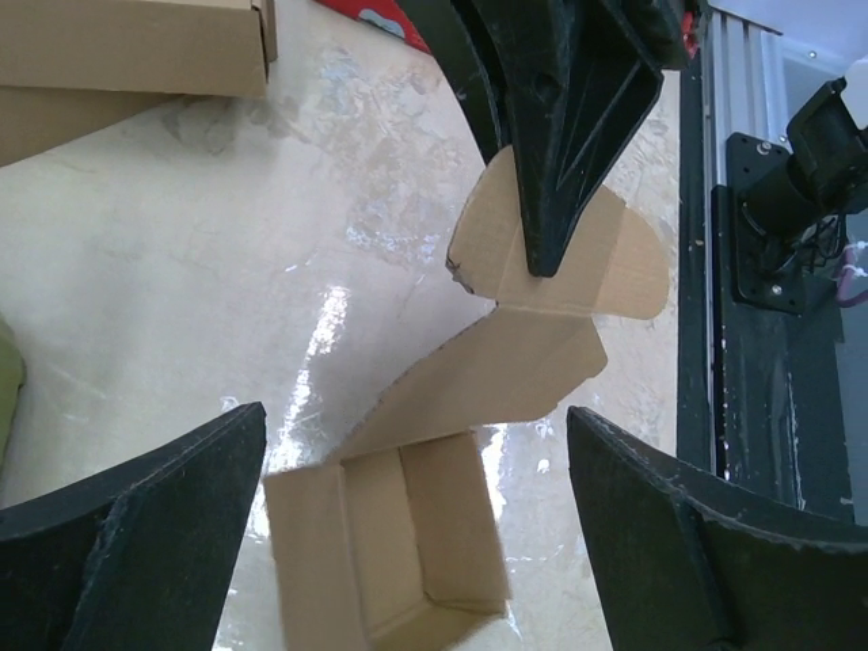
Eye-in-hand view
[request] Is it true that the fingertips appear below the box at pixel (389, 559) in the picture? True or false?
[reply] False
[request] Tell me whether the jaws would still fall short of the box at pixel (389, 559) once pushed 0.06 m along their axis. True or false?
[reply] False
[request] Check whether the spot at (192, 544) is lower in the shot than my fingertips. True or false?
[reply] True
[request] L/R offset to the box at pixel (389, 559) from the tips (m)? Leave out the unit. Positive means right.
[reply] -0.024
